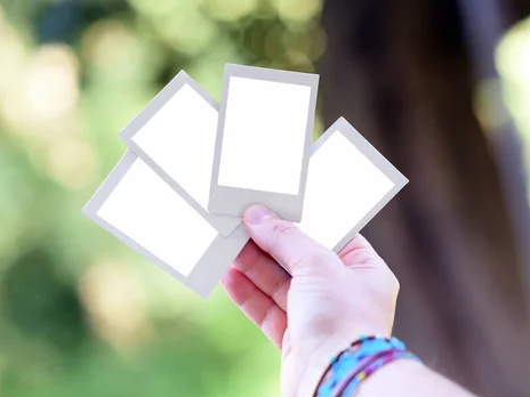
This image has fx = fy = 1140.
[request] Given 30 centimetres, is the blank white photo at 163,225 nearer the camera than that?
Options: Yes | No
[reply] No
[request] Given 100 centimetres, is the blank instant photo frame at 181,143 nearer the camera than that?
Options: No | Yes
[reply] Yes
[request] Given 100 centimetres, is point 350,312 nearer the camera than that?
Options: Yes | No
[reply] Yes
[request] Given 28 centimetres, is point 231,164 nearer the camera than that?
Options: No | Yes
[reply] No
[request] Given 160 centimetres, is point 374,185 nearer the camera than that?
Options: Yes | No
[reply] Yes
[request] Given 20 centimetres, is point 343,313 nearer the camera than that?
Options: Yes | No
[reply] No
